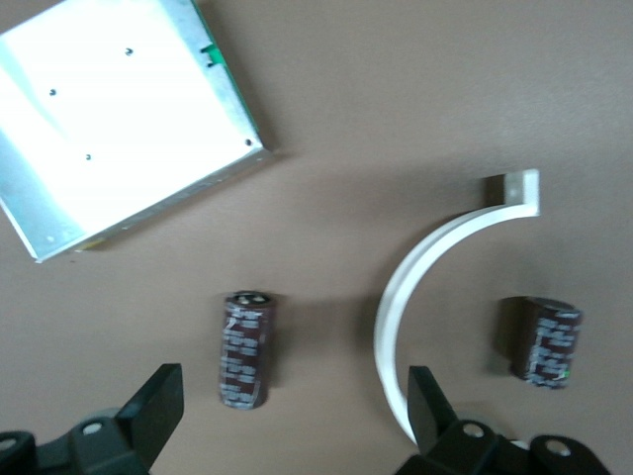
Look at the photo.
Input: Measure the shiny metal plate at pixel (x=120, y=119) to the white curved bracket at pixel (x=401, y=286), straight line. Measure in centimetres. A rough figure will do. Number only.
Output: 16
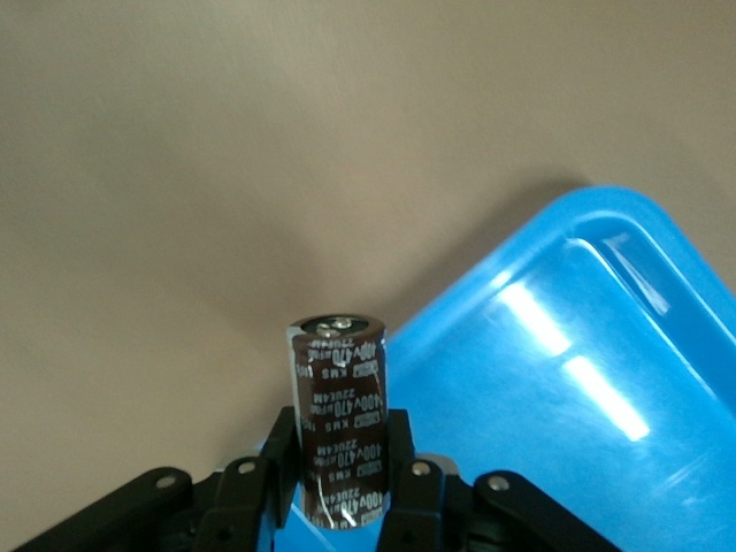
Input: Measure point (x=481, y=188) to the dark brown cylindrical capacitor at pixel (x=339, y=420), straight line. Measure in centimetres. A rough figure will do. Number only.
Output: 15
